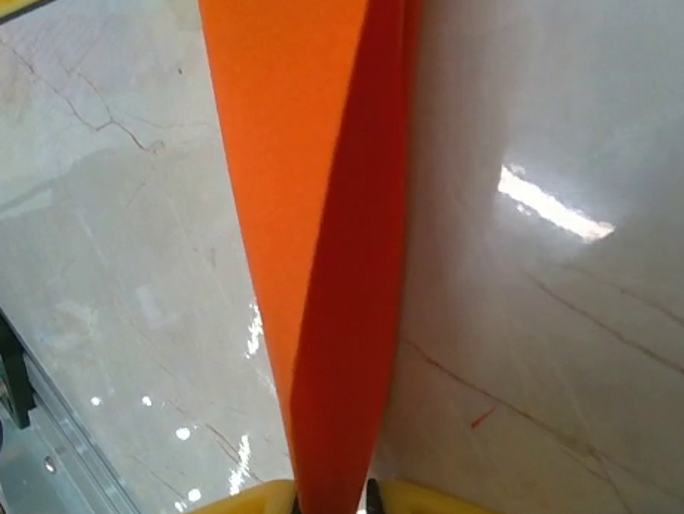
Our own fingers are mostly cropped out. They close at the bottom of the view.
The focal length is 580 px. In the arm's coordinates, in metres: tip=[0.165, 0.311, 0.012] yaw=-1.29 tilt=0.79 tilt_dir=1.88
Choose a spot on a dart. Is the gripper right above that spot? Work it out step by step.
Dart: at (321, 228)
Spot straight below the gripper: (337, 508)
Gap right in the image: about 0.003 m
Gap up in the image: about 0.050 m
Image right, in the arm's axes = (cos(yaw), sin(yaw)) = (cos(-1.29), sin(-1.29)) = (0.277, -0.961)
Image up, in the arm's axes = (-sin(yaw), cos(yaw)) = (0.961, 0.277)
Move = gap right * image right + gap up * image up = 0.003 * (0.277, -0.961) + 0.050 * (0.961, 0.277) = (0.049, 0.011) m
New position = tip + move = (0.165, 0.311) + (0.049, 0.011) = (0.214, 0.322) m
Distance to move = sqrt(0.049^2 + 0.011^2) = 0.050 m
Lined up (within 0.02 m)? 0.050 >= 0.02, so no
